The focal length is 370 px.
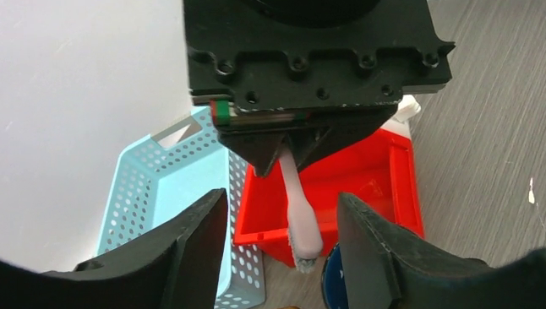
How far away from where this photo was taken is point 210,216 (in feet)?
0.373

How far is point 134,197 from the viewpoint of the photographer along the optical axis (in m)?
0.576

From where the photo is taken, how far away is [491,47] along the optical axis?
44.0 cm

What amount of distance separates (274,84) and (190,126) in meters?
0.478

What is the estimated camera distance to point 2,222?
548mm

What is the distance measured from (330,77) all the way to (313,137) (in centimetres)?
3.7

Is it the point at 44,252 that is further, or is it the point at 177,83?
the point at 177,83

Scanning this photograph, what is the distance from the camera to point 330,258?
29.5cm

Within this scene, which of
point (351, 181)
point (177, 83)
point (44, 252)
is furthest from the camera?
point (177, 83)

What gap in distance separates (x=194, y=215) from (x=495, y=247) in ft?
1.009

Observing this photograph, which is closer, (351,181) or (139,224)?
(351,181)

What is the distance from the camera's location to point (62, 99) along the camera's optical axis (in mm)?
572

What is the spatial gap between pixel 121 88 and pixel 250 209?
0.367m

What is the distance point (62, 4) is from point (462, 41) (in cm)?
57.1

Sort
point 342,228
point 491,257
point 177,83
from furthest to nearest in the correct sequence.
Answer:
point 177,83
point 491,257
point 342,228

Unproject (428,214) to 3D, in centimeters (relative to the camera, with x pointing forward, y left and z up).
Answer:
(36.4, -15.9, -6.2)

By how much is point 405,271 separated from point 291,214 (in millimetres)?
71

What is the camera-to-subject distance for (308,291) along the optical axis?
0.386 meters

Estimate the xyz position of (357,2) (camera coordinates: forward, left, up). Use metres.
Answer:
(0.097, -0.023, 0.041)

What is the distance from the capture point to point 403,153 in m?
0.377

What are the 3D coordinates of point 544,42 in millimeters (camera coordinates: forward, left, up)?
(405, -313, 129)

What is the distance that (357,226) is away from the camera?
10.4cm
